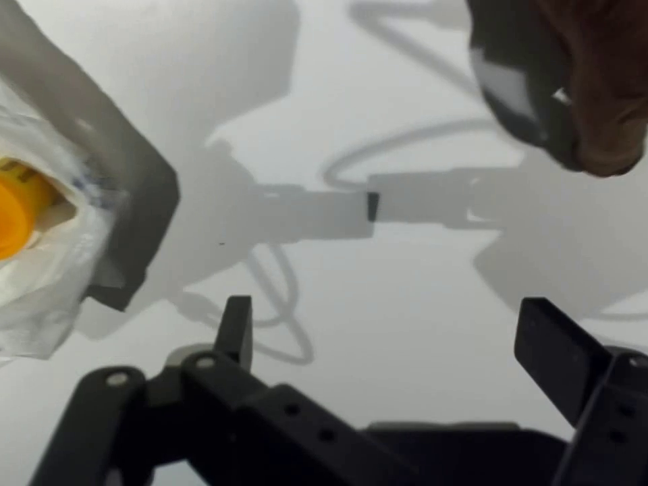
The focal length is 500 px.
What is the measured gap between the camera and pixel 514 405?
0.38 m

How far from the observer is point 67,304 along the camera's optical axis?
265 mm

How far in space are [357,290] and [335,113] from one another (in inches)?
4.78

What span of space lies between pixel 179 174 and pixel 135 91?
5.3 centimetres

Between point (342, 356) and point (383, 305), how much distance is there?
0.05 metres

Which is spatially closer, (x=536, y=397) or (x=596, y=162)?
(x=596, y=162)

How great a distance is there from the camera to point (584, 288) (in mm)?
331

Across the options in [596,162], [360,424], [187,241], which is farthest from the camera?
[360,424]

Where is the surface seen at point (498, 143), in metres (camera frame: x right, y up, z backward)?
(0.097, 0.055, -0.283)

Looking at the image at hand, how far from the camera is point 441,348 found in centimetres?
35.9

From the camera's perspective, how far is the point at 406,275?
32.9 centimetres

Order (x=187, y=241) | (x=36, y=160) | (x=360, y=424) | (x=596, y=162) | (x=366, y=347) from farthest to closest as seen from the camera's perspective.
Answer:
(x=360, y=424), (x=366, y=347), (x=187, y=241), (x=596, y=162), (x=36, y=160)

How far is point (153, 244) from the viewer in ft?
1.05

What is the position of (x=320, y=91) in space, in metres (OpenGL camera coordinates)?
(-0.002, 0.082, -0.269)

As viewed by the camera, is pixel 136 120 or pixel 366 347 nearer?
pixel 136 120

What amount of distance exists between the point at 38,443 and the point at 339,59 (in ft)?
1.34

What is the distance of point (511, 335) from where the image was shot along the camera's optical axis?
0.35m

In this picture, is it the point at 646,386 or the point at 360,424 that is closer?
the point at 646,386

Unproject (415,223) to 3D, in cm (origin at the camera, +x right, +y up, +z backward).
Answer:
(5.6, 1.2, -30.9)

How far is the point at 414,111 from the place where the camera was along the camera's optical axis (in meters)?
0.27

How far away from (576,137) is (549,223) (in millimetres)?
53

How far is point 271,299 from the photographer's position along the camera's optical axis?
13.42 inches

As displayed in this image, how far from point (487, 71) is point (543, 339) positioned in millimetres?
166
